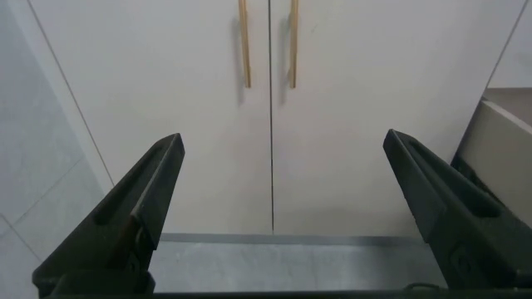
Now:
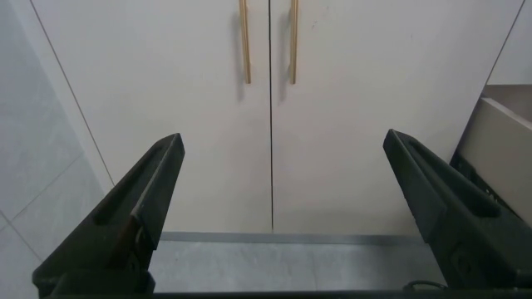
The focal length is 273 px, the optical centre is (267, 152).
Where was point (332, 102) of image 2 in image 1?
[333, 105]
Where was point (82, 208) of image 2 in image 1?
[83, 211]
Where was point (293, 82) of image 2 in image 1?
[293, 86]
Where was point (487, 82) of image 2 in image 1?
[488, 86]
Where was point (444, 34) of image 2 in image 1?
[444, 37]
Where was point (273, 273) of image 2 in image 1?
[274, 274]
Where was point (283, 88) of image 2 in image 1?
[283, 92]
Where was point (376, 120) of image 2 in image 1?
[377, 123]
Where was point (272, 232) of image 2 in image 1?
[272, 233]
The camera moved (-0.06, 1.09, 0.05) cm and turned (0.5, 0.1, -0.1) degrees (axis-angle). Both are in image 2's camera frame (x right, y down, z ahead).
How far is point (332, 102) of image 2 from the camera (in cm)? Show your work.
Same point in image 1: (333, 105)
Lens distortion: small
With the camera's turn undone = (333, 105) rotated by (-0.5, -0.1, 0.1) degrees = (332, 108)
Disparity in y = 108 − 102 = 6 px, too small to triangulate
Depth by eye ≈ 51.5 cm
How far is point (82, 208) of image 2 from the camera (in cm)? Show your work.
Same point in image 1: (83, 211)
Lens distortion: small
With the camera's turn undone = (83, 211) rotated by (-0.5, -0.1, 0.1) degrees = (82, 213)
Disparity in y = 213 − 208 = 5 px, too small to triangulate
Depth by eye ≈ 59.4 cm
